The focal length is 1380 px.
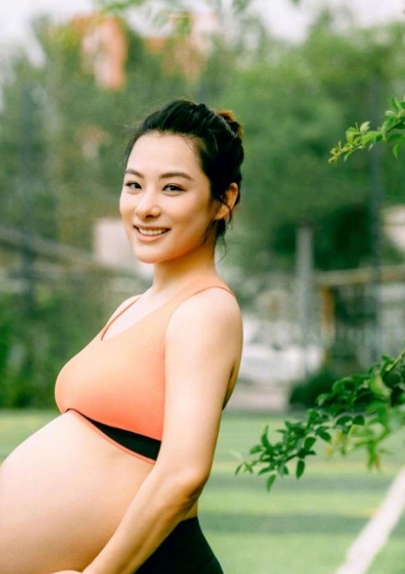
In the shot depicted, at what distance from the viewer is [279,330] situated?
33026mm

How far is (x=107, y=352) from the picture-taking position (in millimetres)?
2738

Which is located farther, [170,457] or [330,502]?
[330,502]

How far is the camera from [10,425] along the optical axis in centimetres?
2130

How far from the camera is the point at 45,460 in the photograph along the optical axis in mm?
2684

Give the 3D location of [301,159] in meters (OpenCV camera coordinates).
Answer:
(2.21, -2.86, 31.20)

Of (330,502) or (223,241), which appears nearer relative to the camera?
(223,241)

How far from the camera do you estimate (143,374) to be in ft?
8.72

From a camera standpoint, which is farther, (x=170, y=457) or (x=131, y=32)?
(x=170, y=457)

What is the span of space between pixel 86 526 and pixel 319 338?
29596mm

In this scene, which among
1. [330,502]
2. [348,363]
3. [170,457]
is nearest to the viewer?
[170,457]

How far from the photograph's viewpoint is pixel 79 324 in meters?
30.3

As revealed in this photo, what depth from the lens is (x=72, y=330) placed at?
3016 centimetres

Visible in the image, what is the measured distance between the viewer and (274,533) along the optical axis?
954cm

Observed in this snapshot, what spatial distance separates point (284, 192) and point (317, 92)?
8.60 ft

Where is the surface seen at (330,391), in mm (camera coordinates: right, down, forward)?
(233, 192, 2528)

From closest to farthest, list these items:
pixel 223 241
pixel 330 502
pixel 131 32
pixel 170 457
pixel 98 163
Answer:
pixel 131 32
pixel 170 457
pixel 223 241
pixel 330 502
pixel 98 163

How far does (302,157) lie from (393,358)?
2894 centimetres

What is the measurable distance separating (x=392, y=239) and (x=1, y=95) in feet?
32.9

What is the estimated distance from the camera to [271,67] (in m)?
34.2

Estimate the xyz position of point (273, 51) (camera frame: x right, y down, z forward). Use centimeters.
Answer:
(179, -593, 3525)

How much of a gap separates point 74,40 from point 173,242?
137 centimetres

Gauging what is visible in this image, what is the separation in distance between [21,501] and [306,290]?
28.0m
